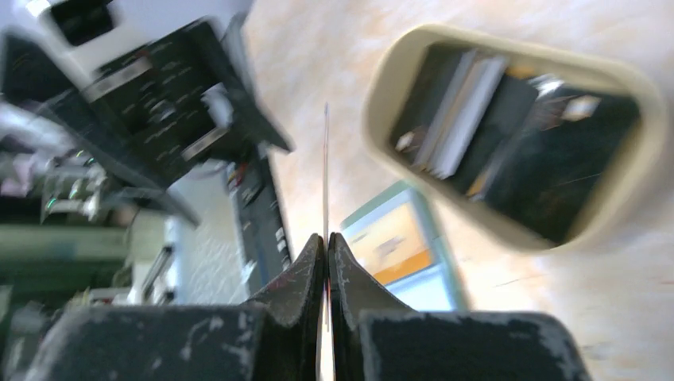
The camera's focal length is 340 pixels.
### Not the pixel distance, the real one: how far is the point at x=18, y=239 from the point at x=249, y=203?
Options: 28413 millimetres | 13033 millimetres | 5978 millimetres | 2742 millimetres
5978 millimetres

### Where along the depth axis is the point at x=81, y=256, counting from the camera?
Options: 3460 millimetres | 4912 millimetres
4912 millimetres

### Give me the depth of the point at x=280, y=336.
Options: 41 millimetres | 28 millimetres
41 millimetres

